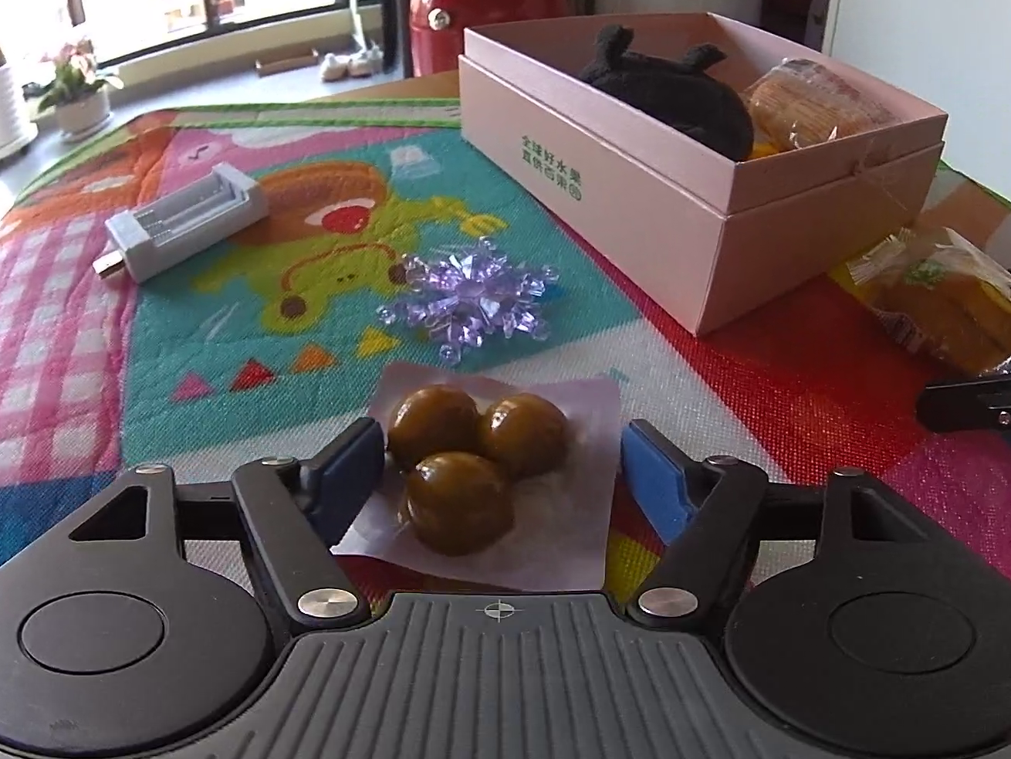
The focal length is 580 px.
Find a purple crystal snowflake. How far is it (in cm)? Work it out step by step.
Location: (469, 300)
Endpoints: (380, 321), (555, 282)
Size in the image = sqrt((555 - 380)**2 + (321 - 282)**2) = 179 px
Physical size ~ 6.9 cm
Depth = focal length * physical size / size in the image = 580 * 6.9 / 179 = 22.4 cm
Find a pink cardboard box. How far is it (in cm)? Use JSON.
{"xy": [658, 188], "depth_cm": 18.9}
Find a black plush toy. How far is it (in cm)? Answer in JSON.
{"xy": [666, 96], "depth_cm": 22.4}
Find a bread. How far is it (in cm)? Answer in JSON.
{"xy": [959, 312], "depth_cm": 16.6}
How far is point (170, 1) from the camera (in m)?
2.165
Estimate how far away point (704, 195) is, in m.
0.173
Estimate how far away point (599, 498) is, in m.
0.140
